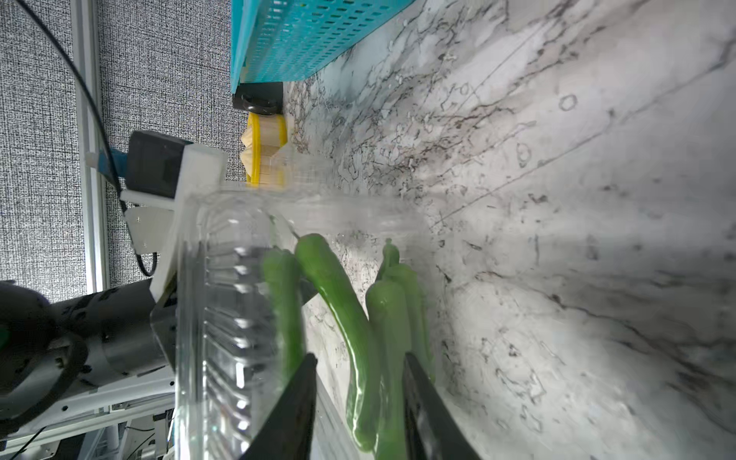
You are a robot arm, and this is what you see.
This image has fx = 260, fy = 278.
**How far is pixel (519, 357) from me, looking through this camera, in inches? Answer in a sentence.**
Seen from the camera, pixel (519, 357) lies at a depth of 4.5 inches.

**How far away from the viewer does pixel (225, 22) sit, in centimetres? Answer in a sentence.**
From where the picture was taken, pixel (225, 22) is about 68.2 centimetres away.

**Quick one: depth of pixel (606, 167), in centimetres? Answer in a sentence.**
From the viewpoint of this photo, pixel (606, 167) is 8.8 centimetres away.

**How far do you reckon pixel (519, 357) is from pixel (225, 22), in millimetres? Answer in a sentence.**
The Euclidean distance from pixel (519, 357) to pixel (225, 22) measures 897 millimetres.

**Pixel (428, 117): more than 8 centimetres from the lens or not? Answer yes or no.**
Yes.

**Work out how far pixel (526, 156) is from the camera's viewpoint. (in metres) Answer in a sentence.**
The estimated depth of pixel (526, 156) from the camera is 0.112 metres.

